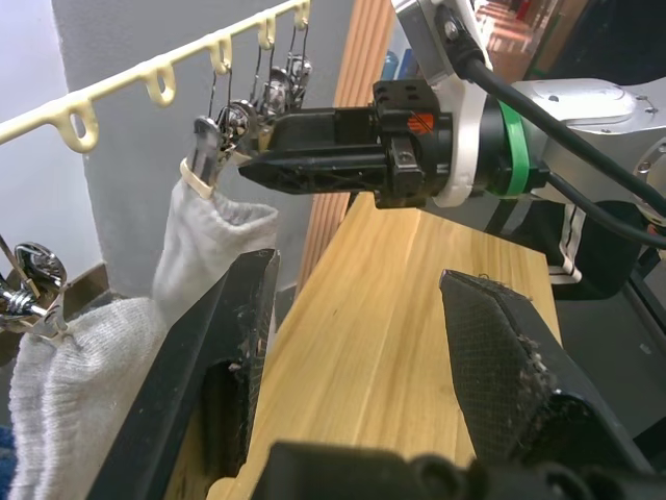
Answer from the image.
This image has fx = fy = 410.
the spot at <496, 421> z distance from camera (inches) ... 3
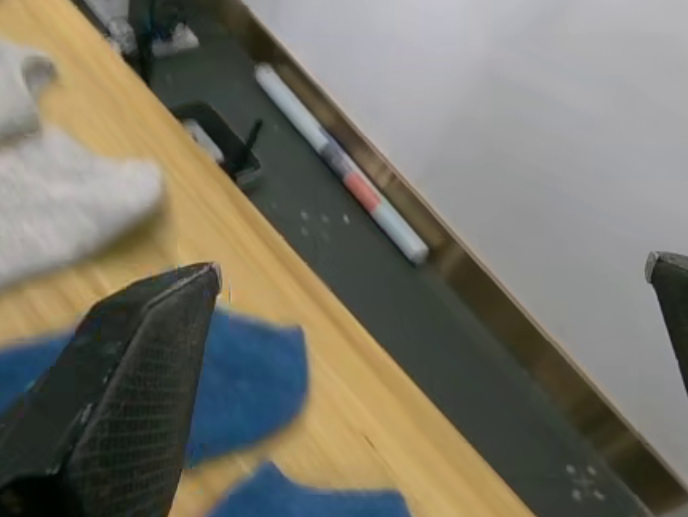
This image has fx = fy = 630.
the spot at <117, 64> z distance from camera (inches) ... 18
